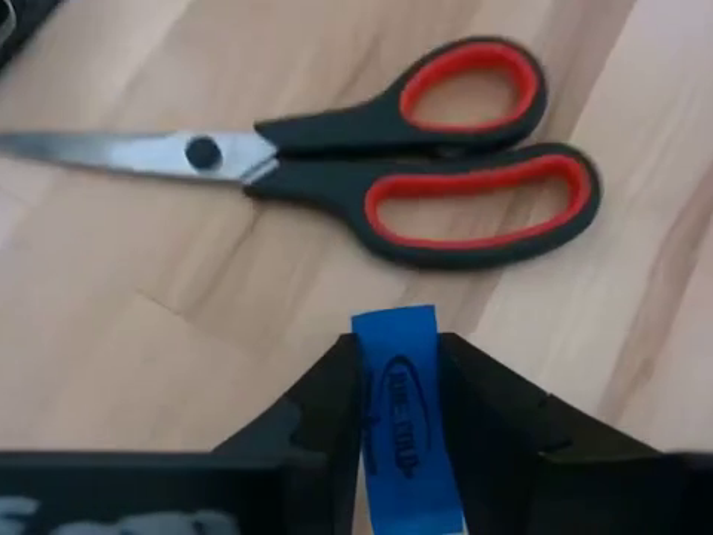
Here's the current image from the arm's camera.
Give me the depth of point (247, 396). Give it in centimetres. 13.2
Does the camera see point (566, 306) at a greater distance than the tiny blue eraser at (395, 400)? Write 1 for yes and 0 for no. 1
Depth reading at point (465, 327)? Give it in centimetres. 13.5
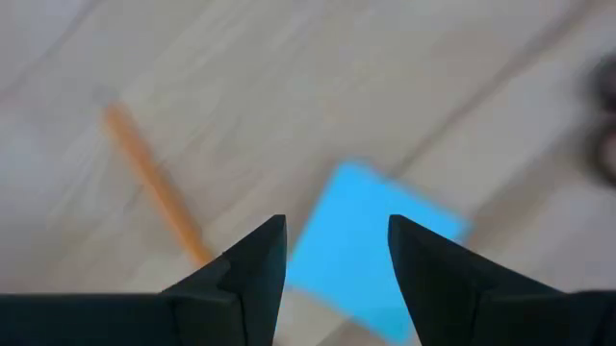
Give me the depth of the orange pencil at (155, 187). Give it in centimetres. 18.4
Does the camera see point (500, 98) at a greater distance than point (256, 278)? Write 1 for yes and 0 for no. 1
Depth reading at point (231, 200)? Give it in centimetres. 18.2
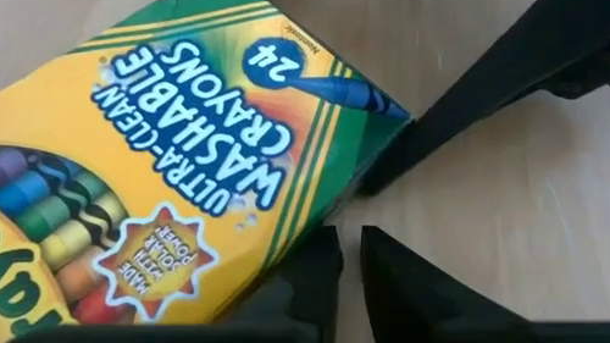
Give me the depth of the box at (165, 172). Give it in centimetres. 8.8
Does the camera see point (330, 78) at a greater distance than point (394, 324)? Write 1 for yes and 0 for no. 1
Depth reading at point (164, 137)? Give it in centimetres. 9.1
